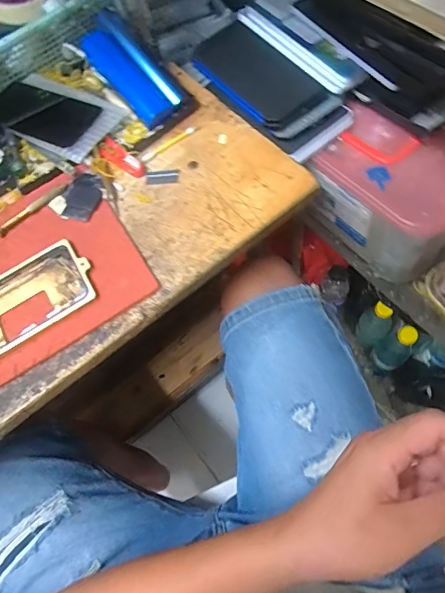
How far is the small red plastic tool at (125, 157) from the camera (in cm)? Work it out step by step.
Opposite edges: (101, 143), (144, 176)
Physical size across the view ≈ 6.3 cm
Apparent size = sqrt((144 - 101)^2 + (176 - 143)^2) = 54 px
Focal length ≈ 430 px
Depth = focal length * physical size / apparent size = 430 * 6.3 / 54 = 50.2 cm
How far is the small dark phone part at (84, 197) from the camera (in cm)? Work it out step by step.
Opposite edges: (83, 173), (83, 221)
Physical size across the view ≈ 5.5 cm
Apparent size = 221 - 173 = 48 px
Depth = focal length * physical size / apparent size = 430 * 5.5 / 48 = 49.3 cm
